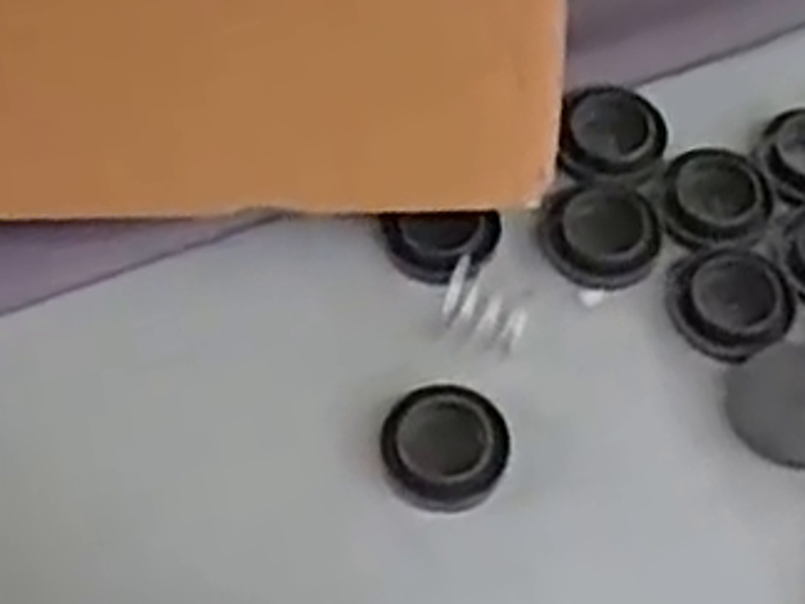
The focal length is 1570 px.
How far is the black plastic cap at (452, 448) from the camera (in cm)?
39.3
